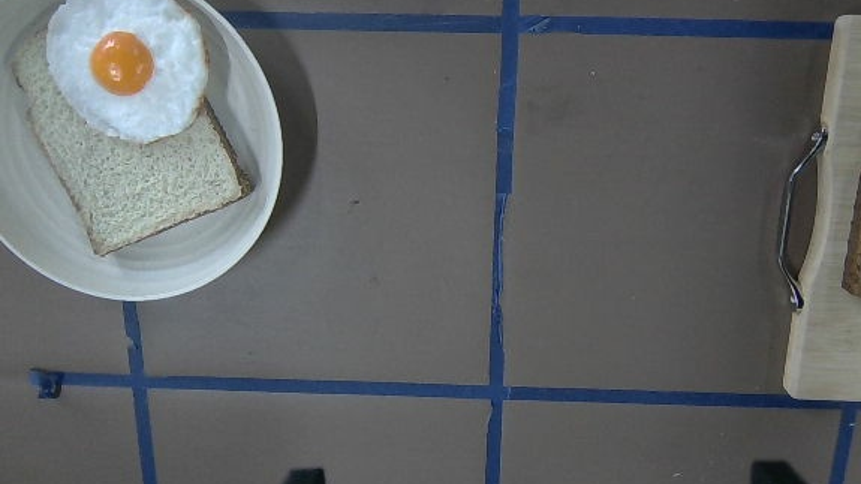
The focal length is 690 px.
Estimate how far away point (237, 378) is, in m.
0.470
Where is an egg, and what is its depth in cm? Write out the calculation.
Position in the image: (125, 48)
Opposite edges: (77, 112), (181, 8)
Span in pixels = √((181 - 77)² + (112 - 8)²) = 147 px
Actual span ≈ 8.8 cm
Depth = focal length × actual span / span in pixels = 690 × 8.8 / 147 = 41.3 cm
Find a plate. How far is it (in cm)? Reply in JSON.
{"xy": [41, 230], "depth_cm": 43.4}
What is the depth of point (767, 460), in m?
0.477
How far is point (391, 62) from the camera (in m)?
0.415
